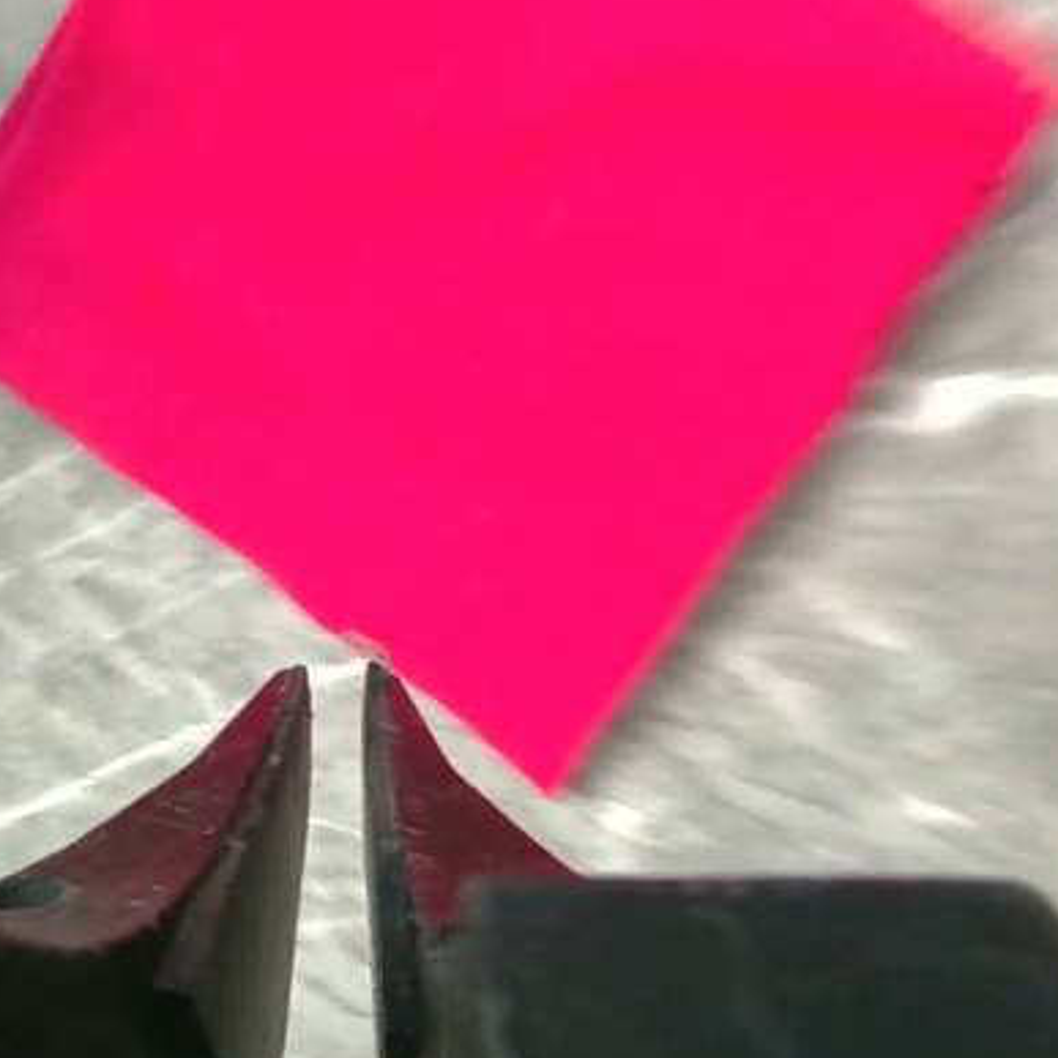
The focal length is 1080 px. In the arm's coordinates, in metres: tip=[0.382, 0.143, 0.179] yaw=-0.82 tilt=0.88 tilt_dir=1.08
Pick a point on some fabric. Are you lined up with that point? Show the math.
Fabric: at (463, 252)
Spot straight below the gripper: (563, 604)
Gap right in the image ~ -0.027 m
Gap up in the image ~ 0.094 m
Image right, in the arm's axes = (cos(yaw), sin(yaw)) = (cos(-0.82), sin(-0.82)) = (0.682, -0.731)
Image up, in the arm's axes = (-sin(yaw), cos(yaw)) = (0.731, 0.682)
Move = gap right * image right + gap up * image up = -0.027 * (0.682, -0.731) + 0.094 * (0.731, 0.682) = (0.050, 0.084) m
New position = tip + move = (0.382, 0.143) + (0.050, 0.084) = (0.432, 0.227) m
Distance to move = sqrt(0.050**2 + 0.084**2) = 0.098 m
Lined up (within 0.02 m)? 0.098 >= 0.02, so no
